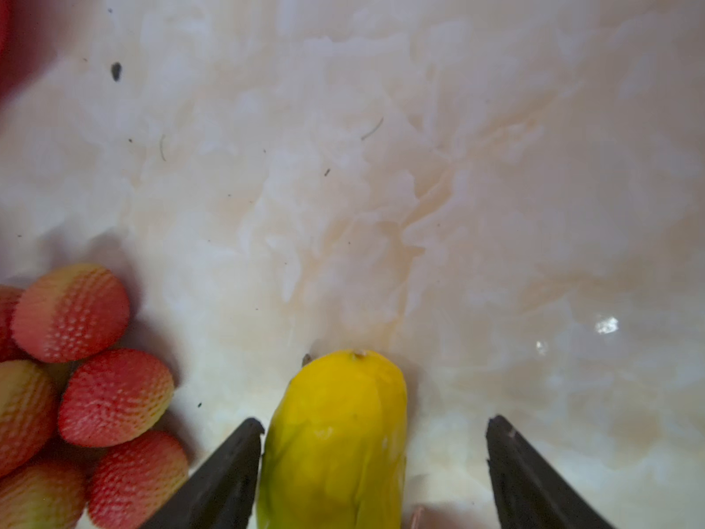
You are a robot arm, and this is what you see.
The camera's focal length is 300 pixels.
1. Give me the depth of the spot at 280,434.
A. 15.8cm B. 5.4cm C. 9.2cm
C
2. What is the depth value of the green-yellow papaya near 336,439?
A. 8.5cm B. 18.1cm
A
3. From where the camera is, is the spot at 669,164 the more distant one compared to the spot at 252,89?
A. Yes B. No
B
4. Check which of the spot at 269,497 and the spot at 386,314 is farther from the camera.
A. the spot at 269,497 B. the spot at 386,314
B
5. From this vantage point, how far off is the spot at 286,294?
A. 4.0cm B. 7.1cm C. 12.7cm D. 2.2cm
C
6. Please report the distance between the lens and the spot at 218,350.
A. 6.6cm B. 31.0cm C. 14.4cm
C
